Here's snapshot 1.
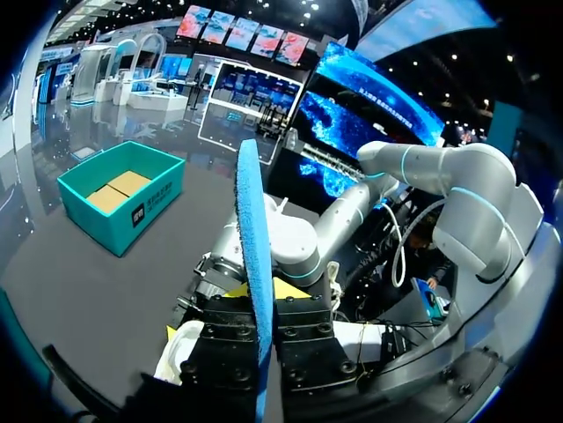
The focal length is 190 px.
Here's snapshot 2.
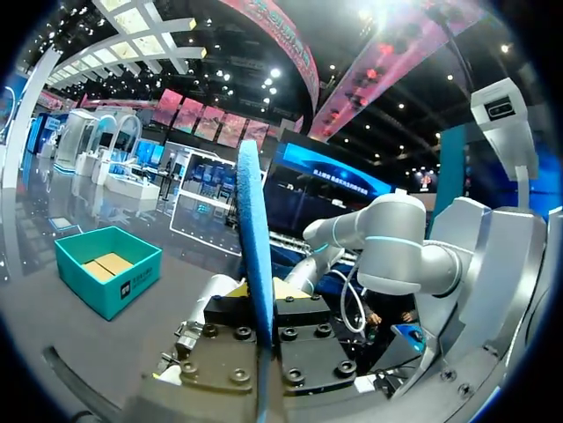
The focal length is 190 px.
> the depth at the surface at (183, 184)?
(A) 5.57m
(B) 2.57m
(A) 5.57m
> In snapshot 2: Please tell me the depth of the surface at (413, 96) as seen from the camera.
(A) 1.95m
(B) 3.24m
(B) 3.24m
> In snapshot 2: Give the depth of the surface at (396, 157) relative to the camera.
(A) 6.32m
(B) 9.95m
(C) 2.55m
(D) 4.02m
(A) 6.32m
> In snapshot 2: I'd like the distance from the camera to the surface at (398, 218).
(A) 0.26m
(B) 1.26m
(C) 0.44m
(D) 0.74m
(A) 0.26m
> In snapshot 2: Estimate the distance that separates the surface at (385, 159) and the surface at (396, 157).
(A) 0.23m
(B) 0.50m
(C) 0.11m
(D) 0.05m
(B) 0.50m
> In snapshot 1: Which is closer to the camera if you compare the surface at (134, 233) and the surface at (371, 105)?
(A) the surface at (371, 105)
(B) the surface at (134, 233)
(B) the surface at (134, 233)
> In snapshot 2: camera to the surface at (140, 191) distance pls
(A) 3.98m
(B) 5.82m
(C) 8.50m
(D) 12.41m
(A) 3.98m
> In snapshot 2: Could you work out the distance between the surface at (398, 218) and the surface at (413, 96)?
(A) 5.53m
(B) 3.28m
(A) 5.53m
